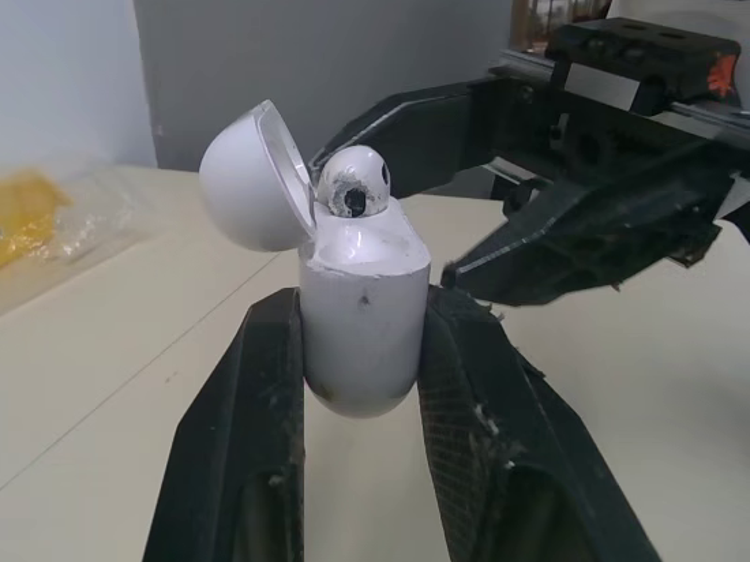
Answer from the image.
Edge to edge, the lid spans 0.7 inches.
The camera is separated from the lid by 3.1 inches.
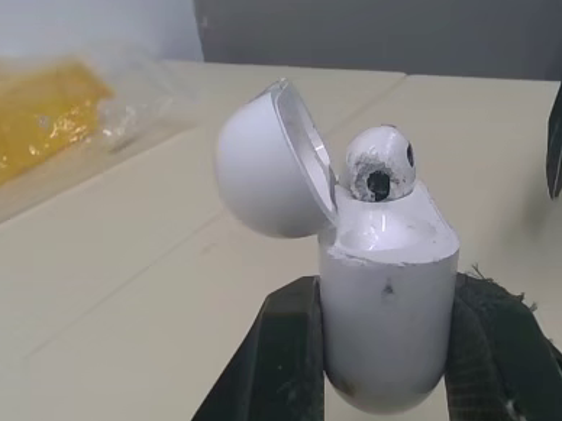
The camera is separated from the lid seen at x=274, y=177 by 3.0 inches.
